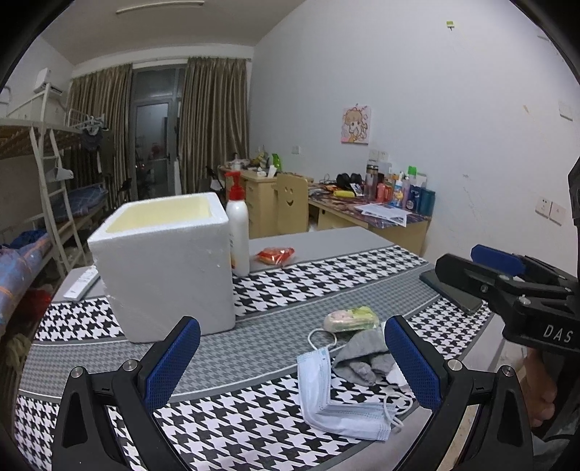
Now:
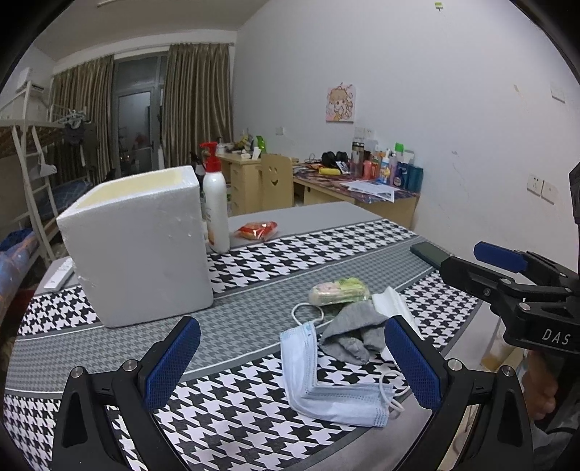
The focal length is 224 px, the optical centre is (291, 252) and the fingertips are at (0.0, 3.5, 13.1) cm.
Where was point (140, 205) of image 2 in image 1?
[173, 237]
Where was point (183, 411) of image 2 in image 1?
[207, 422]
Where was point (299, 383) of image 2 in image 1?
[314, 400]
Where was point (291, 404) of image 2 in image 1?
[305, 418]
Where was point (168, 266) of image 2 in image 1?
[195, 292]
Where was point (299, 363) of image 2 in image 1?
[314, 384]
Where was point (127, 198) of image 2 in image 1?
[160, 229]
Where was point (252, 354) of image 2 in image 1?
[272, 374]
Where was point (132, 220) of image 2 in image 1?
[164, 249]
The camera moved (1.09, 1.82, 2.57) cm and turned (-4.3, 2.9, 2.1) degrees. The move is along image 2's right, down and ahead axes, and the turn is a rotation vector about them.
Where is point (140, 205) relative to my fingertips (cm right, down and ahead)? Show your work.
In image 1: (173, 237)
Lens distortion: too large to triangulate
Depth by eye ≈ 17.4 cm
Right of the camera ≈ -14.3 cm
Down from the camera ≈ -4.4 cm
Offset = (right, down, depth) - fingertips = (-14.3, -4.4, 17.4) - (0.0, 3.5, 13.1) = (-14.3, -7.9, 4.3) cm
Between the fingers? no
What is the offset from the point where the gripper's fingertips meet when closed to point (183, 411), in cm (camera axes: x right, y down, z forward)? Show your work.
In image 1: (207, 422)
Lens distortion: too large to triangulate
Depth by eye ≈ 14.5 cm
Right of the camera ≈ -9.7 cm
Down from the camera ≈ 14.3 cm
Offset = (right, down, depth) - fingertips = (-9.7, 14.3, 14.5) - (0.0, 3.5, 13.1) = (-9.7, 10.8, 1.4) cm
Between the fingers? no
